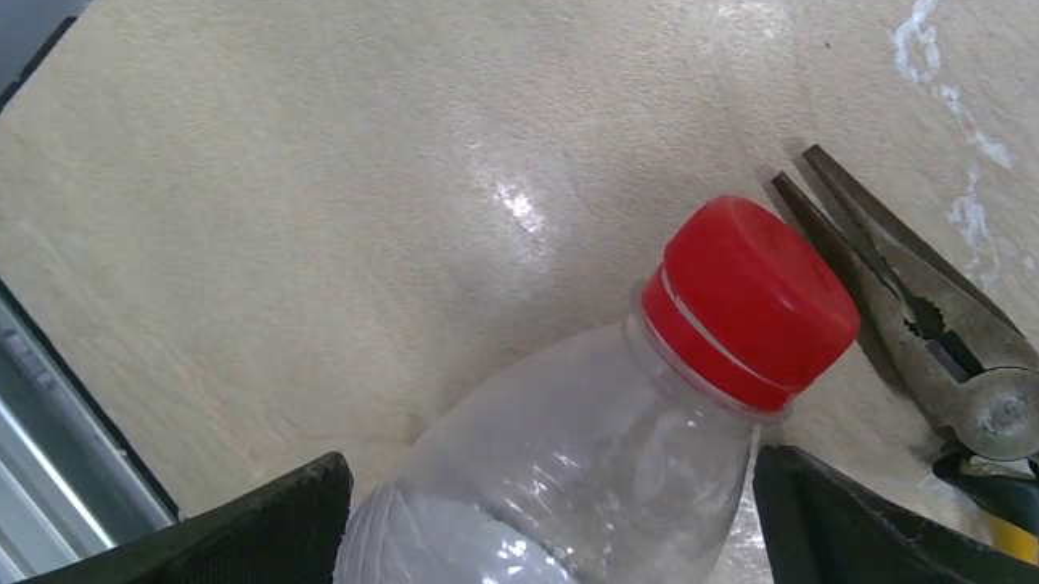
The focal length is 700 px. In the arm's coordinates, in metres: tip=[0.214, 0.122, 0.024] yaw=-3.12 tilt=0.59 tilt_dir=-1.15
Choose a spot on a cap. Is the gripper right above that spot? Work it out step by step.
Cap: pixel (748, 308)
Where the gripper would land: (564, 457)
Offset right in the picture ≈ 0.037 m
Offset up in the picture ≈ 0.041 m
Picture right, in the arm's axes = (cos(yaw), sin(yaw)) = (cos(-3.12), sin(-3.12)) = (-1.000, -0.022)
Picture up, in the arm's axes = (-sin(yaw), cos(yaw)) = (0.022, -1.000)
Move = offset right × picture right + offset up × picture up = 0.037 × (-1.000, -0.022) + 0.041 × (0.022, -1.000) = (-0.036, -0.042) m
New position = tip + move = (0.214, 0.122) + (-0.036, -0.042) = (0.178, 0.080) m
Distance to move = √((-0.036)² + (-0.042)²) = 0.055 m
Lined up (within 0.02 m)? 0.055 ≥ 0.02, so no
